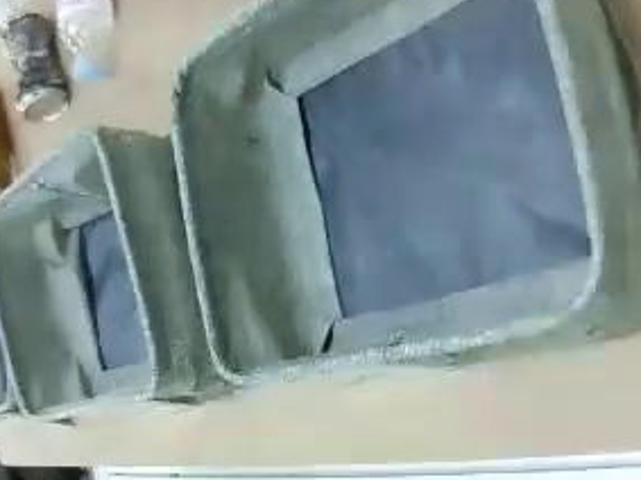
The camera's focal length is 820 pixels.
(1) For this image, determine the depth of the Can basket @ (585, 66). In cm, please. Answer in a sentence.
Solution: The Can basket @ (585, 66) sits about 34.0 cm away.
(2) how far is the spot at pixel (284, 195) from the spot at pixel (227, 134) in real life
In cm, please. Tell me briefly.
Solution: roughly 5.9 cm
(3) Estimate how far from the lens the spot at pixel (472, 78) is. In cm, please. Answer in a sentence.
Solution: I'd say 45.9 cm.
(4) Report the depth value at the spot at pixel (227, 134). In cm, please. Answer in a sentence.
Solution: It's roughly 57.3 cm from the lens.
